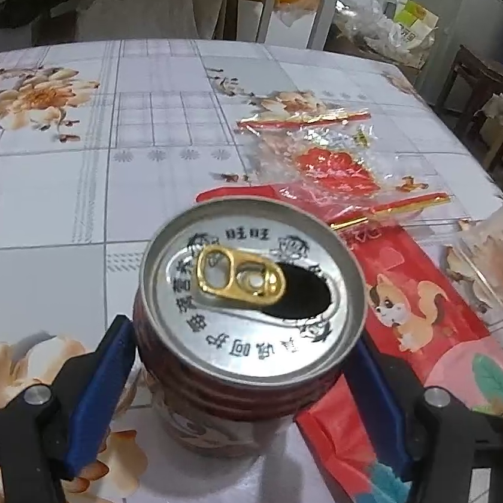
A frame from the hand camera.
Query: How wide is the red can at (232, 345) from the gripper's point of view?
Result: I'd put it at 6.0 cm.
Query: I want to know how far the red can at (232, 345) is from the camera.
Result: I'd estimate 8.5 cm.
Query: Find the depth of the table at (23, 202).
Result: 21.6 cm from the camera.
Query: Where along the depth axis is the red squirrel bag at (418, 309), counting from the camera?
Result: 20.1 cm.
